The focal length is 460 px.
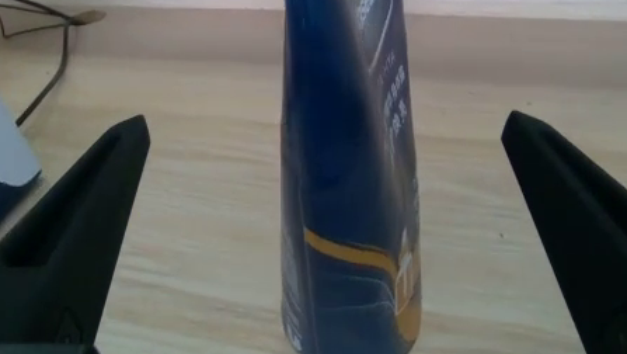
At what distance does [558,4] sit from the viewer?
0.44 meters

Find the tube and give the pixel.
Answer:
[347, 176]

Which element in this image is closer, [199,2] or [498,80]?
[498,80]

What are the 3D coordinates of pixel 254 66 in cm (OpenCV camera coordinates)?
(-5.7, -10.5, 43.2)

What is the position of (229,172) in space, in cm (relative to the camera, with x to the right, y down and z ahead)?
(-5.9, -0.4, 32.1)

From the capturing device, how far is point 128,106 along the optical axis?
1.307 feet

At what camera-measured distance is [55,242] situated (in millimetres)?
82

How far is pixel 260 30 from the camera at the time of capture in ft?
1.61

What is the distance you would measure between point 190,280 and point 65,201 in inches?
7.02

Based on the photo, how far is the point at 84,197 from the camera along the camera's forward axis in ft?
0.29

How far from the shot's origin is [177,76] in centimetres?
43.1

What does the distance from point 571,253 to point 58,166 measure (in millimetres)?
348

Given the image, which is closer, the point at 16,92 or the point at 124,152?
the point at 124,152

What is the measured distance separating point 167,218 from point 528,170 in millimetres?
235

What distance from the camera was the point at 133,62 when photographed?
1.515ft

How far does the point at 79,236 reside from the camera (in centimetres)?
8.1

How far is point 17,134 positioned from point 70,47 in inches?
9.62

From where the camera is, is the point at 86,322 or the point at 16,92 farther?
the point at 16,92
